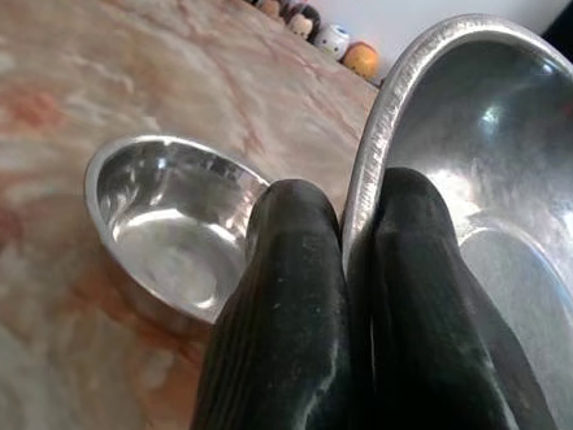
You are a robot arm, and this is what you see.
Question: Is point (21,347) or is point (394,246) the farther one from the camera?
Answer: point (21,347)

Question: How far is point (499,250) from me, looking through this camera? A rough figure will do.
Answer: 17cm

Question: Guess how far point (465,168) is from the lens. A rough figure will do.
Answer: 17cm

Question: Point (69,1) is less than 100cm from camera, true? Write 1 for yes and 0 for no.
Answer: 1

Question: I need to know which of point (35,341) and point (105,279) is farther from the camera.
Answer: point (105,279)

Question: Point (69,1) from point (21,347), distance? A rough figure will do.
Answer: 40cm

